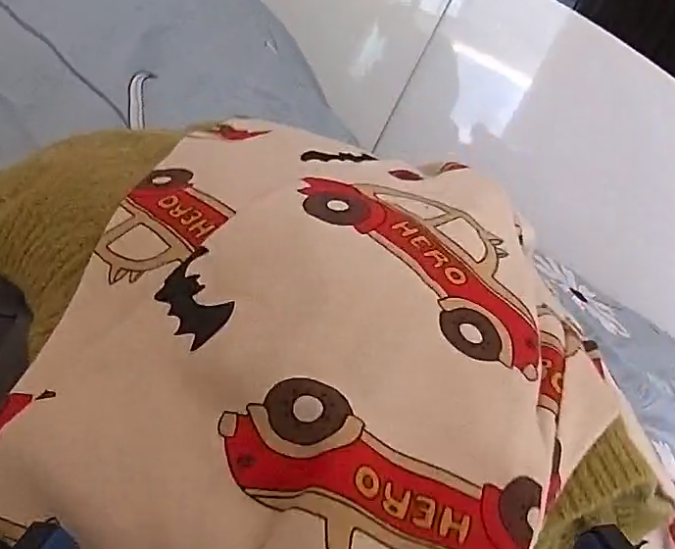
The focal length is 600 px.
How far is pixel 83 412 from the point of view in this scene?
15.2 cm

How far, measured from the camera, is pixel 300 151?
0.949 ft

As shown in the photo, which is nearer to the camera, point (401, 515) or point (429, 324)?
point (401, 515)

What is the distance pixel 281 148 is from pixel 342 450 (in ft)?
0.602

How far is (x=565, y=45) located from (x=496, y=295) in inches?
51.02

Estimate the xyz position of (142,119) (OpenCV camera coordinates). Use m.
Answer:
(-0.211, -0.175, 0.626)

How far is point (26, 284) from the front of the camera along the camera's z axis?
0.738ft

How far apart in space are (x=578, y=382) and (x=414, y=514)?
0.272 ft

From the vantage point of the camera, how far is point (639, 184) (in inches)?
53.62

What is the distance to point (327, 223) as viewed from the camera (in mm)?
212

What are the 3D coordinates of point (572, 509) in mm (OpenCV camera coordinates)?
(77, 74, 175)

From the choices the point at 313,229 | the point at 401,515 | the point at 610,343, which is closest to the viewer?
the point at 401,515

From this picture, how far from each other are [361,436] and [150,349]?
0.069 meters

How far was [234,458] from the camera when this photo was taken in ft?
0.488

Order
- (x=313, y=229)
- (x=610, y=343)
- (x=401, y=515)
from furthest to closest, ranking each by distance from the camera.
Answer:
(x=610, y=343), (x=313, y=229), (x=401, y=515)

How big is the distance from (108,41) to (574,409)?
618mm

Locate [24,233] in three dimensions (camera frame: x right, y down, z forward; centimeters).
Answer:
(-14.0, -2.2, 24.7)

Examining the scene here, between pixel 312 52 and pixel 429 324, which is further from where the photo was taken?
pixel 312 52

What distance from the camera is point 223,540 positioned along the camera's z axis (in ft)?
0.431

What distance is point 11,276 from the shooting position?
0.783 ft

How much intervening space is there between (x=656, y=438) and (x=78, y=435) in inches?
25.64

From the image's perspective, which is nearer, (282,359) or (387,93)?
(282,359)

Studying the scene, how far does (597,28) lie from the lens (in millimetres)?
1248
